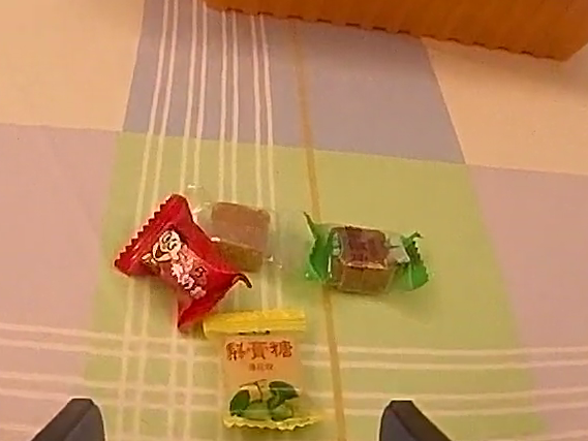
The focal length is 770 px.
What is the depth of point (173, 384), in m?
0.227
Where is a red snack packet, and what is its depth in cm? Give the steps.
Pixel: (171, 248)
Opposite edges: (145, 225), (211, 311)
Size in the image = √((211 - 145)² + (311 - 225)²) = 108 px
Physical size ≈ 3.6 cm
Depth = focal length · physical size / size in the image = 770 · 3.6 / 108 = 25.7 cm
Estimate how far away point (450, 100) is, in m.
0.362
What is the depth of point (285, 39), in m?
0.374
